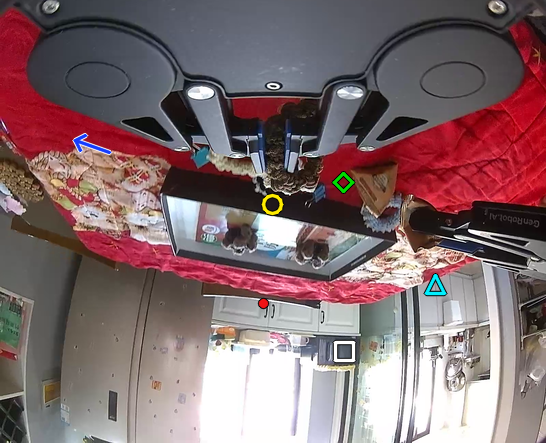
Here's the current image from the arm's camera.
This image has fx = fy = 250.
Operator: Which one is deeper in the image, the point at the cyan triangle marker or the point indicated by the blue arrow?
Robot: From the camera's viewpoint, the farther of the point indicated by the blue arrow and the point at the cyan triangle marker is the point at the cyan triangle marker.
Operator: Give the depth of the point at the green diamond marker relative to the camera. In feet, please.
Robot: The point at the green diamond marker has a depth from the camera of 1.0 feet.
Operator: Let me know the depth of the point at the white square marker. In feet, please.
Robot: The camera sees the point at the white square marker at a depth of 6.7 feet.
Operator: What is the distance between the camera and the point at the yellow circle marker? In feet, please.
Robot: The point at the yellow circle marker lies at roughly 1.0 feet from the camera.
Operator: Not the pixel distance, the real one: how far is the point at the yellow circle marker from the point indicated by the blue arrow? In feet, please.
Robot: The Euclidean distance from the point at the yellow circle marker to the point indicated by the blue arrow measures 0.9 feet.
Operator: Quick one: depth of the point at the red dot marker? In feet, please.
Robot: The z-distance from the camera to the point at the red dot marker is 6.4 feet.
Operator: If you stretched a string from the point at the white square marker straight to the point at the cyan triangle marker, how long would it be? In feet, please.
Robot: The actual distance between the point at the white square marker and the point at the cyan triangle marker is close to 4.6 feet.
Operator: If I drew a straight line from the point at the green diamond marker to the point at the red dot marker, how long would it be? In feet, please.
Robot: Measured in 3D, the distance from the point at the green diamond marker to the point at the red dot marker is 5.8 feet.
